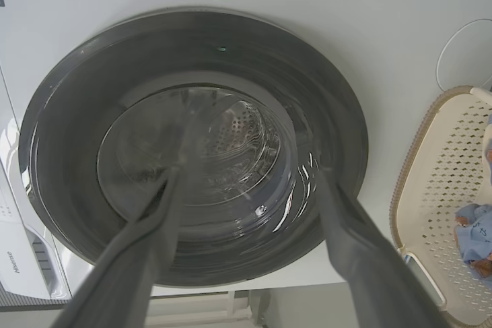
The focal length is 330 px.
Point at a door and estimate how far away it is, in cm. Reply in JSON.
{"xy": [81, 84], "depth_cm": 37.6}
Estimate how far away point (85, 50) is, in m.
0.355
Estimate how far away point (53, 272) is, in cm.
58.9
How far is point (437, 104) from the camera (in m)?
0.464
